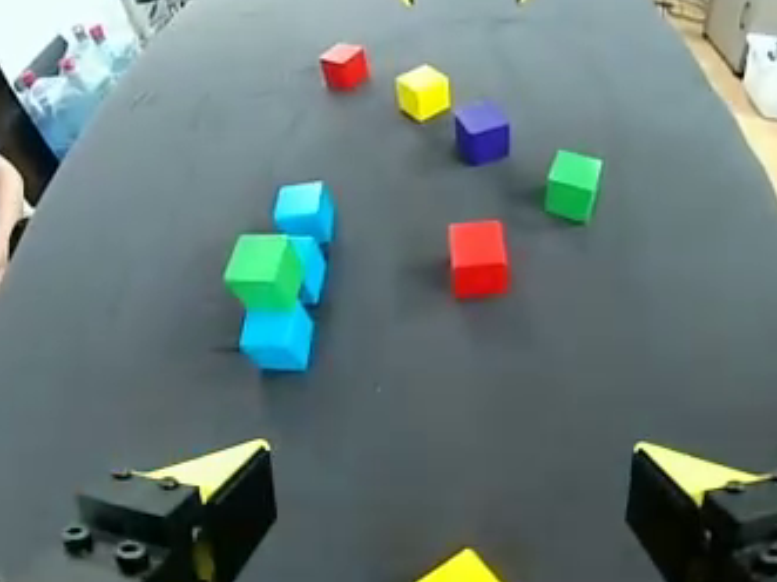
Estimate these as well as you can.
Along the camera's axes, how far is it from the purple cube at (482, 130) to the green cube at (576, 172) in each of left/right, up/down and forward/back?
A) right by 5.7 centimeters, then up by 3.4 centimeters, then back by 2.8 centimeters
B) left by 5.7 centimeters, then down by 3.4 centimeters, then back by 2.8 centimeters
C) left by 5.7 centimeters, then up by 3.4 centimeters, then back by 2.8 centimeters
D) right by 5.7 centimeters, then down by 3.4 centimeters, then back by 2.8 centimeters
D

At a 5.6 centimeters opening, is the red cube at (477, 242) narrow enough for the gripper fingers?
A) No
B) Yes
B

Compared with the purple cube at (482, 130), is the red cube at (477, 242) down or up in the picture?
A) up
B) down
B

